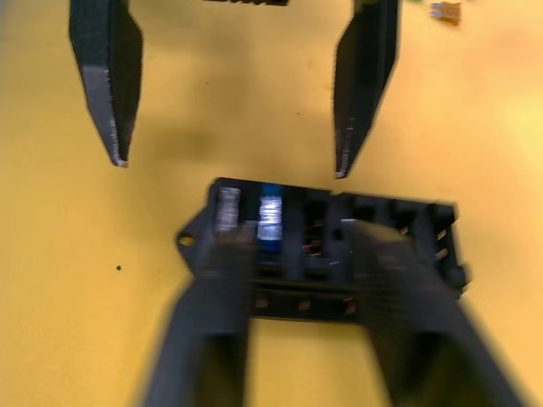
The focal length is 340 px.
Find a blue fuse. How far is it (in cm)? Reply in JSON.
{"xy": [270, 220], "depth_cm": 11.5}
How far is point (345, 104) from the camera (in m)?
0.112
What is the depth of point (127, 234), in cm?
13.2
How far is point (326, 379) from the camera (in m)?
0.112
